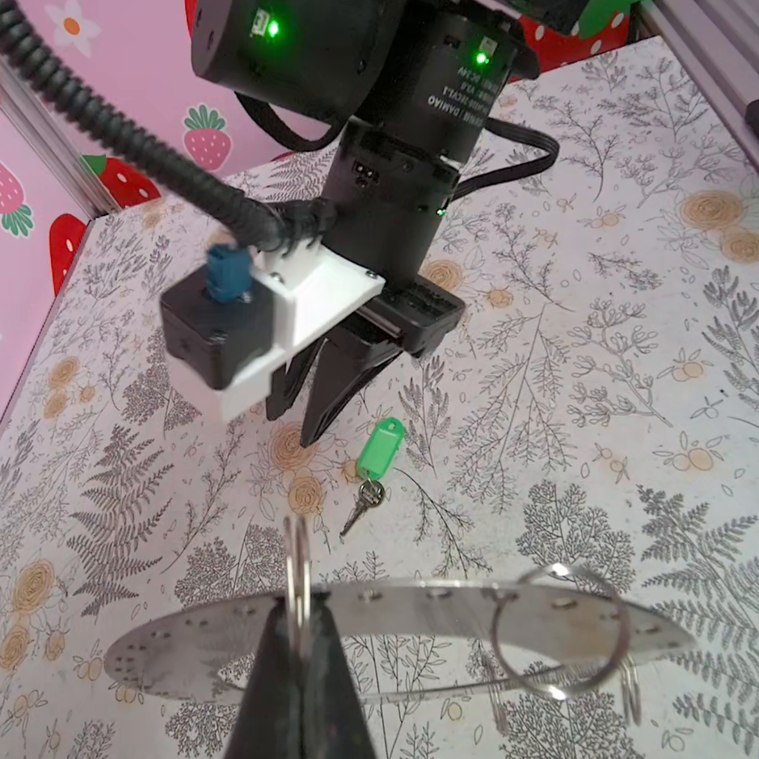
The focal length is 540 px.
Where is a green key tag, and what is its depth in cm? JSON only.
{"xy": [387, 433], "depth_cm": 39.6}
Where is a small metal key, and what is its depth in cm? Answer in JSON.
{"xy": [371, 491], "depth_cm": 37.8}
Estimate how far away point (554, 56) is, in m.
0.635
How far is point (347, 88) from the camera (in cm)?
19.8
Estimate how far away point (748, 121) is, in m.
0.436
